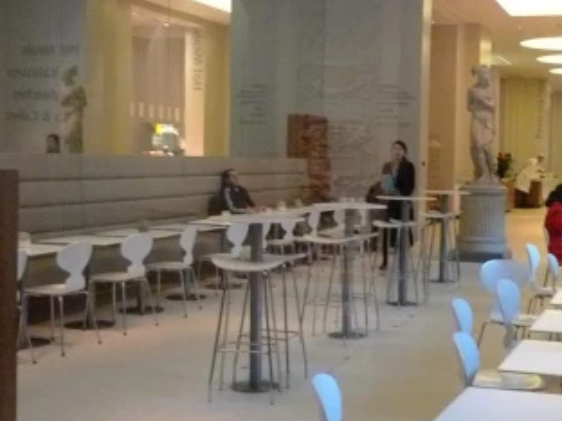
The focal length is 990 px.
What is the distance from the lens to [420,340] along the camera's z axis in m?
7.84

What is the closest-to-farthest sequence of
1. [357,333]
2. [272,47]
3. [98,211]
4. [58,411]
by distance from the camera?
[58,411]
[357,333]
[98,211]
[272,47]

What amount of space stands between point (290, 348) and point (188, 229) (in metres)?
2.11

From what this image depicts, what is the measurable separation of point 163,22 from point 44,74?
2697 mm

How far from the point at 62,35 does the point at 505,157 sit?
56.4 feet

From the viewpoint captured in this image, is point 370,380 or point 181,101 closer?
point 370,380

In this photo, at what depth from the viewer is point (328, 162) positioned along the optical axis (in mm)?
15480

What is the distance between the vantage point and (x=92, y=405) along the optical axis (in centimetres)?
582

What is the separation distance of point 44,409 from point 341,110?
1026 cm

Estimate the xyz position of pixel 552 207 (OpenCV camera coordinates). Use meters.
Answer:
(2.58, -0.03, 9.21)

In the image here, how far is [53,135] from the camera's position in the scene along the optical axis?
10.0 meters

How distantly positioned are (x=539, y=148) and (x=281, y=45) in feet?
50.3

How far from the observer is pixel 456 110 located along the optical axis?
60.3ft

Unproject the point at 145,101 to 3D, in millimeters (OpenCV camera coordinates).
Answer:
(-1592, -1289, 11965)

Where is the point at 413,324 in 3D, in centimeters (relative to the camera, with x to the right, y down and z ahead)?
(117, 101, 862)

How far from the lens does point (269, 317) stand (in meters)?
7.49

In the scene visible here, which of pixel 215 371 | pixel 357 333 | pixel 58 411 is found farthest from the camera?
pixel 357 333

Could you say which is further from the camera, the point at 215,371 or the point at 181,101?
the point at 181,101

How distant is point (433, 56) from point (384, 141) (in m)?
4.36

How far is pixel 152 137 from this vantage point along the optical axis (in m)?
11.9

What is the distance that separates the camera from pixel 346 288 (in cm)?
805

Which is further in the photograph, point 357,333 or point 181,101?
point 181,101

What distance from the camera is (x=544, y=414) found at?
2901 mm
